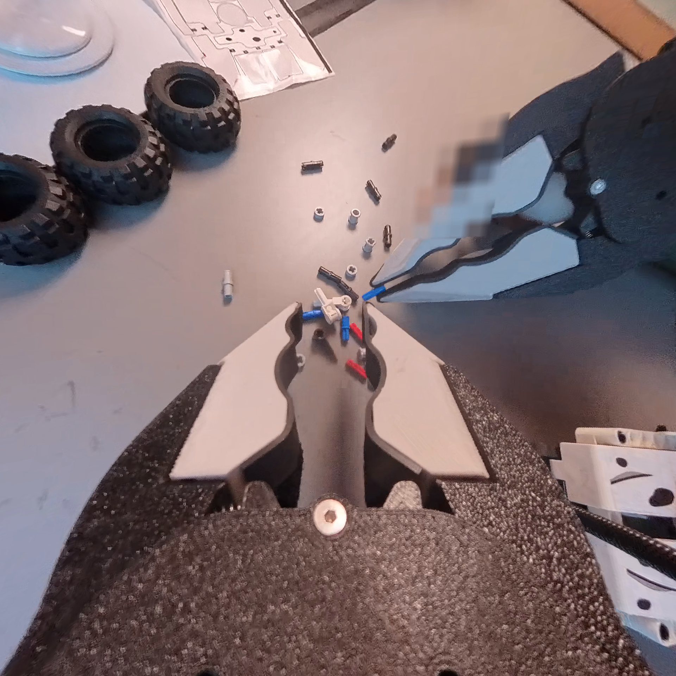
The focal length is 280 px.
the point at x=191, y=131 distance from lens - 17 cm.
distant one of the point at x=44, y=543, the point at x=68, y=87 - The point at x=68, y=87.
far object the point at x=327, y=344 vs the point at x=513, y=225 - The point at x=513, y=225.
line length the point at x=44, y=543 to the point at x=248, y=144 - 25 cm.
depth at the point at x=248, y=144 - 21 cm.
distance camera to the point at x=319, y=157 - 22 cm.
